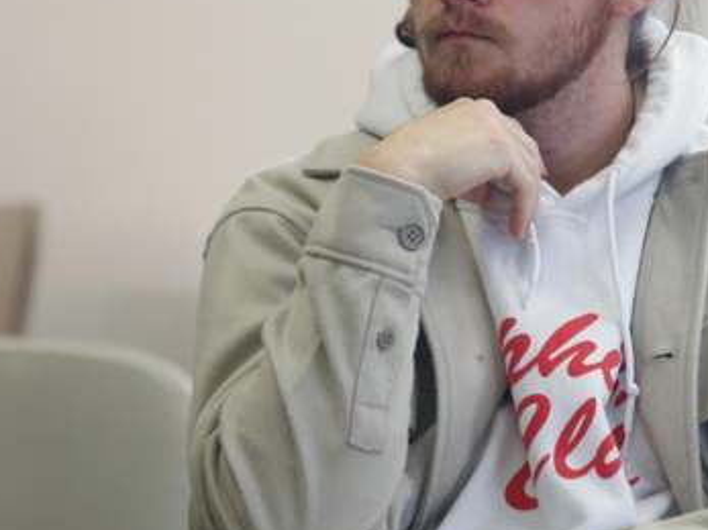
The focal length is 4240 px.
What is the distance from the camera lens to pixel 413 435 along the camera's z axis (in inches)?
137

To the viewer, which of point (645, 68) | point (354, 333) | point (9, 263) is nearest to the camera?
point (354, 333)

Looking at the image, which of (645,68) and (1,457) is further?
(1,457)

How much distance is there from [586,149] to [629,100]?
83 millimetres

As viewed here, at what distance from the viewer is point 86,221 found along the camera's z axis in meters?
7.79

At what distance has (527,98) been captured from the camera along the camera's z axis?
3.58 metres

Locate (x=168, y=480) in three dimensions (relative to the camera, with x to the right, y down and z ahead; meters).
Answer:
(-0.20, 0.23, 4.54)

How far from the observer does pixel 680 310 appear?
349 cm

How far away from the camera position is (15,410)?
456 centimetres

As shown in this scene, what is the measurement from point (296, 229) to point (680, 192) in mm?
335

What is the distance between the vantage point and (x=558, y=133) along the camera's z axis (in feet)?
12.2

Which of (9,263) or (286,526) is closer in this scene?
(286,526)

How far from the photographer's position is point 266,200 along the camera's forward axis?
3.64 m

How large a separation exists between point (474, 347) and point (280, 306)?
0.53 ft

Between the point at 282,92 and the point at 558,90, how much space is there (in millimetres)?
4212

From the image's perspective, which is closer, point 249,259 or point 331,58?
point 249,259

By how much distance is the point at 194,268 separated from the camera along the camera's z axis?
782 cm

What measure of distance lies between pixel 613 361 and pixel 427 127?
261mm

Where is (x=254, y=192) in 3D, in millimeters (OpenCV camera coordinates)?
(-86, -63, 3669)

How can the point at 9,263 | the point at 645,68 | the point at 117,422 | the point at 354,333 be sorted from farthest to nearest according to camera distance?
1. the point at 9,263
2. the point at 117,422
3. the point at 645,68
4. the point at 354,333

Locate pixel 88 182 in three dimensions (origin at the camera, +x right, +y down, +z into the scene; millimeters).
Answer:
(-485, -151, 7792)

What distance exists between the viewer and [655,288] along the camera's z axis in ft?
11.6

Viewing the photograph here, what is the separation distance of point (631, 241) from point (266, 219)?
1.02 feet
